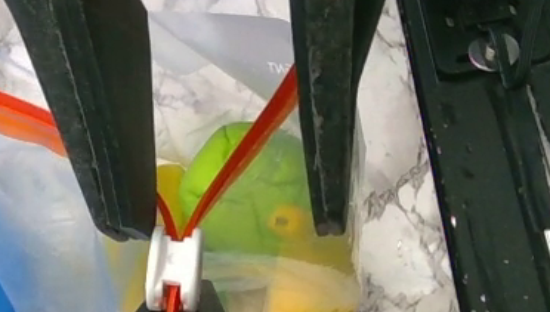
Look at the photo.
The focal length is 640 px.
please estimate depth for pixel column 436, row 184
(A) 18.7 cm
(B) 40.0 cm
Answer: (B)
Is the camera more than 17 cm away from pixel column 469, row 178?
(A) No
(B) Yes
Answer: (B)
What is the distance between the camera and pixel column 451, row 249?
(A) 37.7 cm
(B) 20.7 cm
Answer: (A)
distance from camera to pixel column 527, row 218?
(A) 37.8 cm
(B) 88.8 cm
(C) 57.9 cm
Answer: (A)
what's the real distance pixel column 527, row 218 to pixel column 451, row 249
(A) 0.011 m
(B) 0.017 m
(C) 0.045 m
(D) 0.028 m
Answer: (C)
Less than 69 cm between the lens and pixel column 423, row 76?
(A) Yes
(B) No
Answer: (A)
